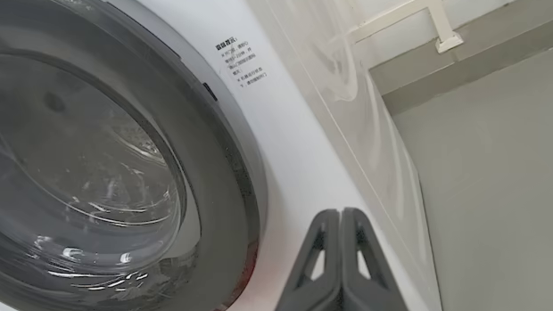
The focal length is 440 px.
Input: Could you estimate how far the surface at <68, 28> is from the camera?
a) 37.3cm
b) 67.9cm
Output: a
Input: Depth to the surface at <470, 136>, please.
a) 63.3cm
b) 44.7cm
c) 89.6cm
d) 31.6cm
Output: c
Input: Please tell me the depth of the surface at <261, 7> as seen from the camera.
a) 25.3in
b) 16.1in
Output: b
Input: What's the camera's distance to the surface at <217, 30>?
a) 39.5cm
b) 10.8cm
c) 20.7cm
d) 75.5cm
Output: a
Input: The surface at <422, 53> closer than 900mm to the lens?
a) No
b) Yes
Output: a
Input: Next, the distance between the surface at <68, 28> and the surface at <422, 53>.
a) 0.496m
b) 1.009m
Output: b
